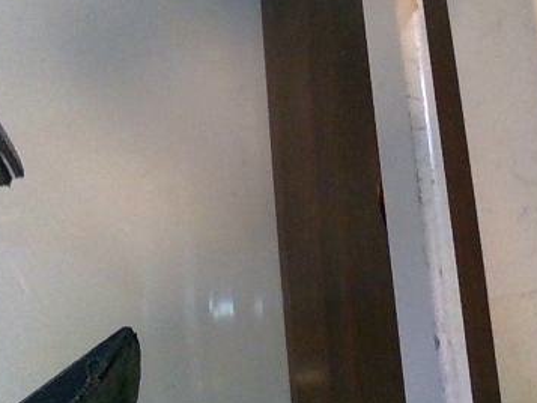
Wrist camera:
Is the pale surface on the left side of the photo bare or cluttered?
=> Mostly bare
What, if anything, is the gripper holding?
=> The gripper doesn't appear to be holding anything.
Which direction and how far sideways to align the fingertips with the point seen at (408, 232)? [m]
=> Right by 0.006 meters.
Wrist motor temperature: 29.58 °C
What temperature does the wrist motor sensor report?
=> 29.58 °C
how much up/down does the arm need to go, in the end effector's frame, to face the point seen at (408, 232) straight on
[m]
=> Up by 0.009 meters.
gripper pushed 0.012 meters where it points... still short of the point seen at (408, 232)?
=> Yes.
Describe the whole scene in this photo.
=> A smooth, pale, slightly shiny surface fills the left side, with a soft bright reflection on it. To its right run a wide dark brown band, a pale strip and a narrower brown band, with a beige surface at the far right. Dark pointed shapes poke in from the left and bottom-left edges.
